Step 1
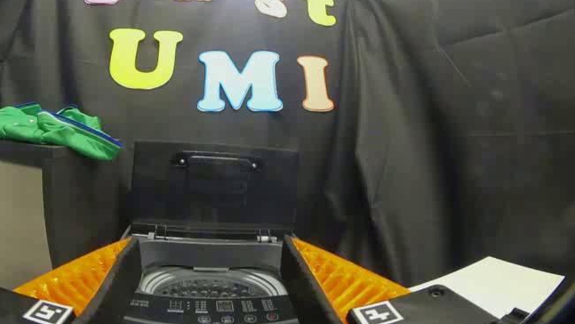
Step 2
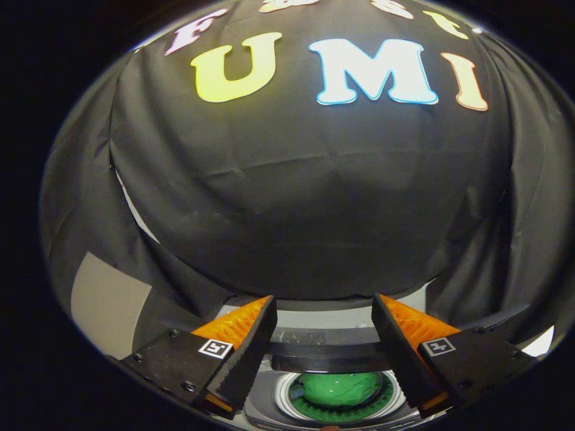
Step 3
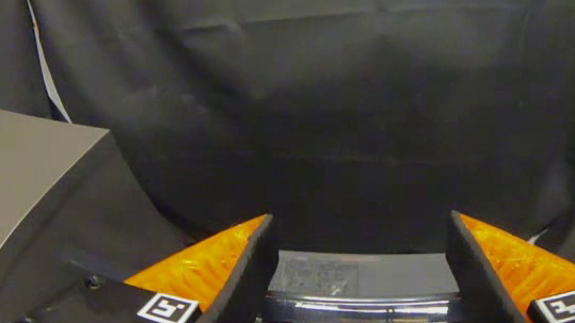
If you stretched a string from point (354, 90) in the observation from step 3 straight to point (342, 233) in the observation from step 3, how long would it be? ~52.2 centimetres.
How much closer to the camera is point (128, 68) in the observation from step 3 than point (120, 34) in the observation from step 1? 17.9 centimetres.
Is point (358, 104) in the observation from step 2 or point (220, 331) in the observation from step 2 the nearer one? Point (220, 331) in the observation from step 2.
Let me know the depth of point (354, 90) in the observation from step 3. ~72.6 centimetres.
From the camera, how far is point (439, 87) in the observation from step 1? ~93.7 centimetres.
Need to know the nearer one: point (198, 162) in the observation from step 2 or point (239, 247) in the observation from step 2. Point (198, 162) in the observation from step 2.
